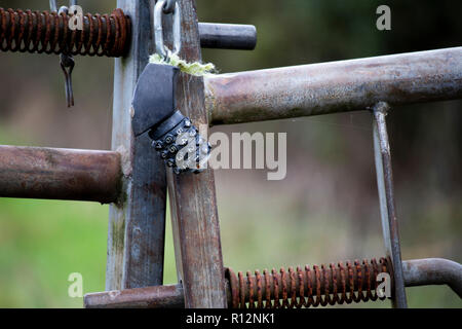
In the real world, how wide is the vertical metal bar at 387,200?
0.5 inches.
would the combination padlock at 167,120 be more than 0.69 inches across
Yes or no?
Yes.
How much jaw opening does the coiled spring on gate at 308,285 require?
1.4 inches.
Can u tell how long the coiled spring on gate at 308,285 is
5.6 inches.
